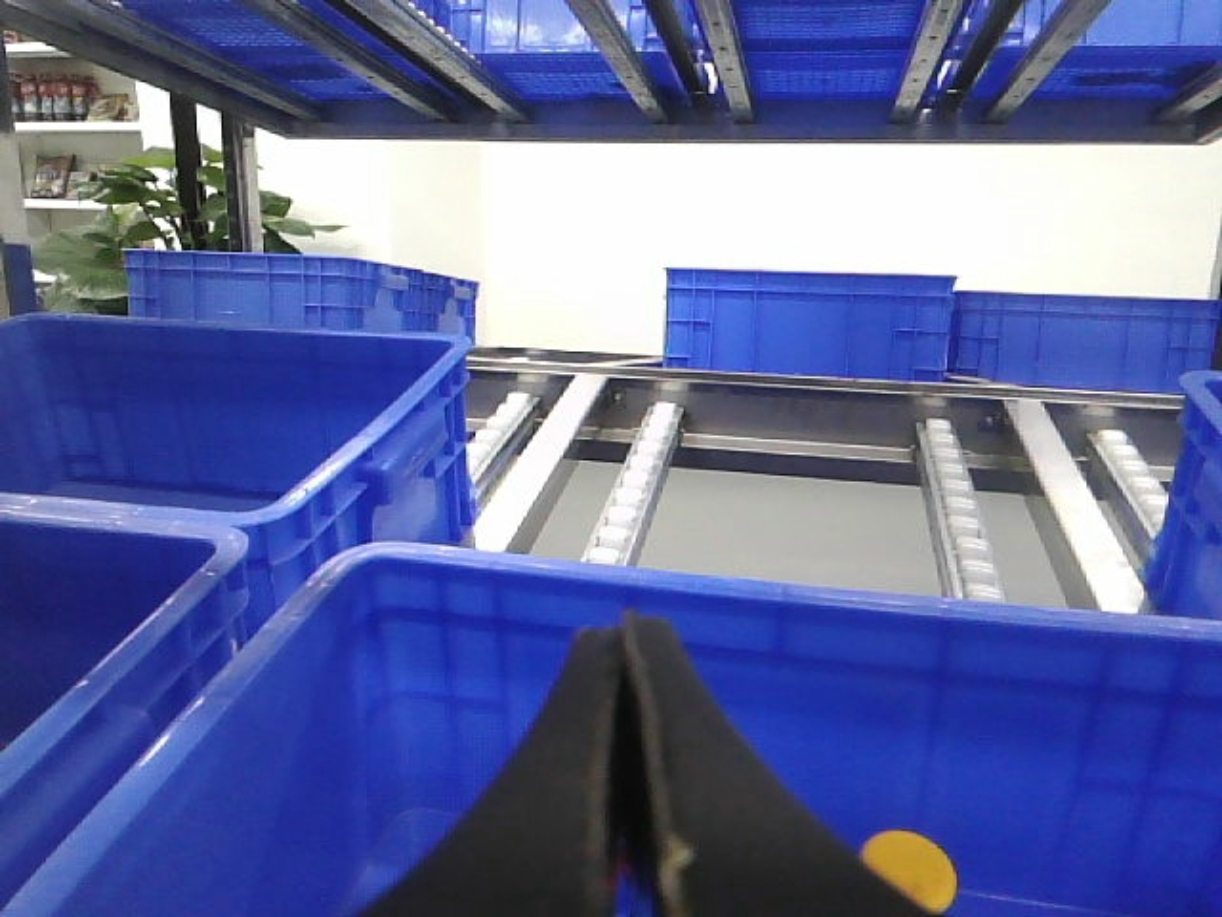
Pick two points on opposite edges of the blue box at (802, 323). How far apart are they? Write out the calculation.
True size ≈ 42.3 cm
Endpoints: (666, 318), (950, 329)
Size in the image = √((950 - 666)² + (329 - 318)²) = 284 px
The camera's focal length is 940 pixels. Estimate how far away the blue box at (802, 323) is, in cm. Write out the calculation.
Depth = focal length × true size / size in the image = 940 × 42.3 / 284 = 140.0 cm
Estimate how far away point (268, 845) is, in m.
0.390
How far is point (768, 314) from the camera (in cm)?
144.5
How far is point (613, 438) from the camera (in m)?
1.096
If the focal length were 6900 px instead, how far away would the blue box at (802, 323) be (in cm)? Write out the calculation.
Depth = focal length × true size / size in the image = 6900 × 42.3 / 284 = 1027.7 cm
